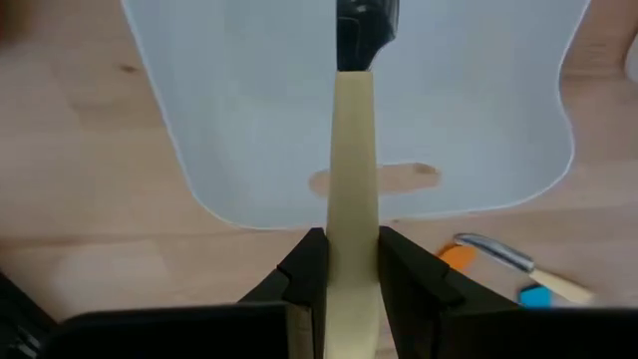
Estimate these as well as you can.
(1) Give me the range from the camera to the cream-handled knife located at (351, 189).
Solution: 9.8 cm
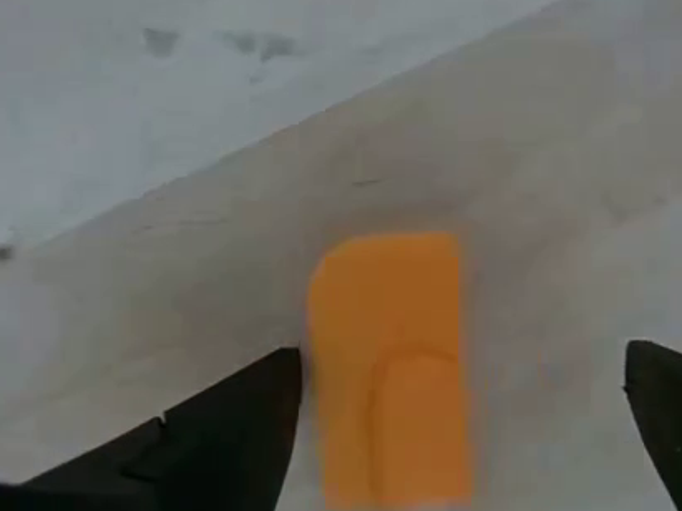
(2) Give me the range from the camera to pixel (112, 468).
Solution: 6.4 cm
